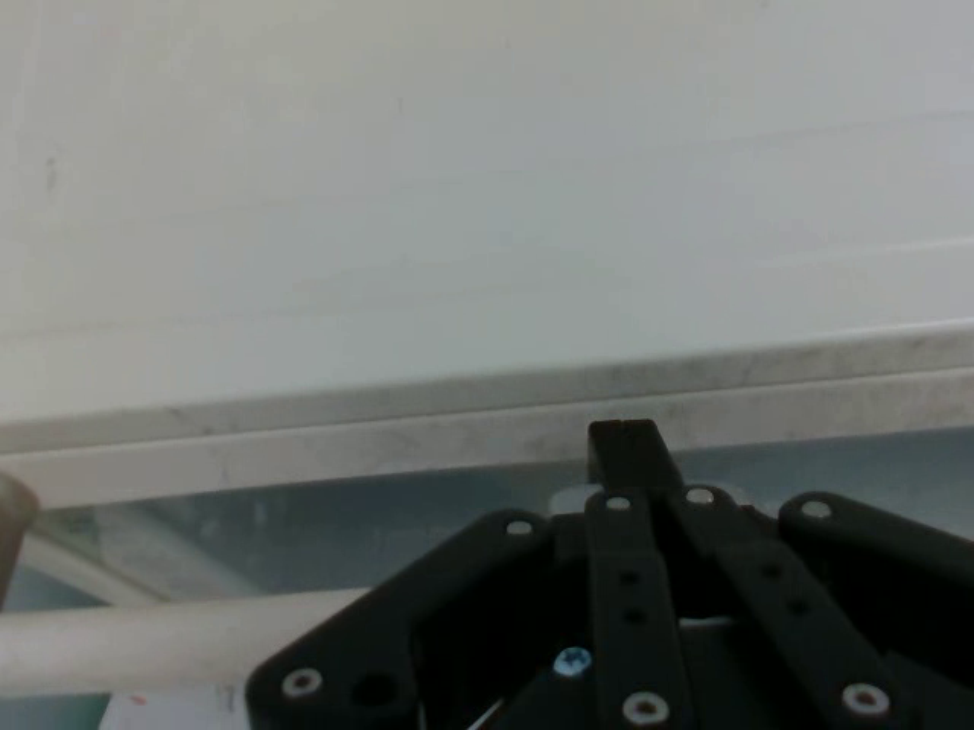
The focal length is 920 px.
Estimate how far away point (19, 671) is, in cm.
20.0
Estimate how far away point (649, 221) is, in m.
0.21
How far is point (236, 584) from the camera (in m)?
0.34
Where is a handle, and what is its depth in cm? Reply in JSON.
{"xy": [152, 647], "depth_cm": 19.6}
